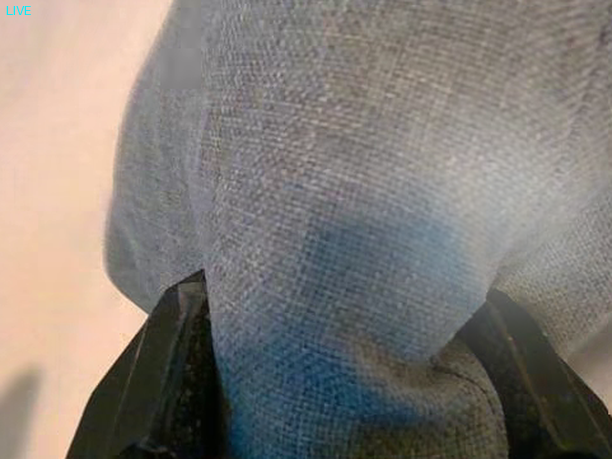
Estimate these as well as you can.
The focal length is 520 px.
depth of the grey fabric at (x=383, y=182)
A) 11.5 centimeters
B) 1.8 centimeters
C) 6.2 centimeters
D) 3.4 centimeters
C)
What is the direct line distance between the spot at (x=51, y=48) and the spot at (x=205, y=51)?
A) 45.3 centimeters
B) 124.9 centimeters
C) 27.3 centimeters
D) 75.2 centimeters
A)
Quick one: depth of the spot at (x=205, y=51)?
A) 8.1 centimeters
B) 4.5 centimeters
A)
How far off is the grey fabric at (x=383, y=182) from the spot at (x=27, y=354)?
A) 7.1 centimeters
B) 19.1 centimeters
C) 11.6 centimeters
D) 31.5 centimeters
D)
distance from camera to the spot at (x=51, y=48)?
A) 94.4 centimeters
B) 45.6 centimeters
B)
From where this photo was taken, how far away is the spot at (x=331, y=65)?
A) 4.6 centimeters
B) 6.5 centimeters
B)
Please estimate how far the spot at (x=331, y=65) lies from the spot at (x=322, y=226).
2.1 centimeters.
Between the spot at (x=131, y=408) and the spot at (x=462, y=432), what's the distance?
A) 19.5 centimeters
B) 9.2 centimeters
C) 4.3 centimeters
C)
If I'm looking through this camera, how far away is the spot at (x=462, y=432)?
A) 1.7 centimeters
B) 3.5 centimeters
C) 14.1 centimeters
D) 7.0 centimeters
D)
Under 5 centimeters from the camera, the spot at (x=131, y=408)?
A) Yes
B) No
B)
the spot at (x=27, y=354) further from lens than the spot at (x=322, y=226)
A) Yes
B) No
A)
